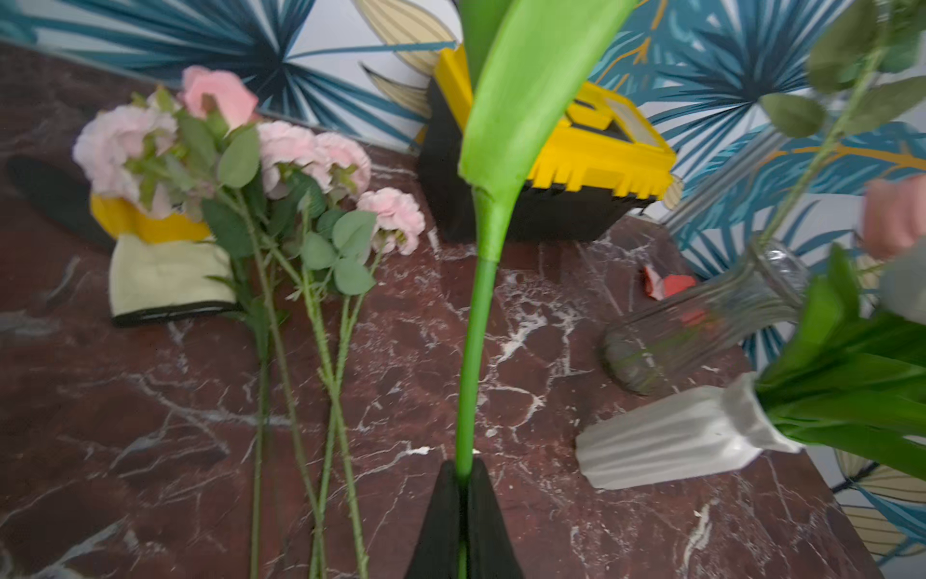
After the wrist spins the camera 180 degrees about its viewing axis, where does the white vase appear, left or right?
1: right
2: left
Answer: 2
Should someone behind the camera, looking the same way, grab the white vase with their right or left hand if they want to reach across their body?
1: right
2: left
Answer: 2
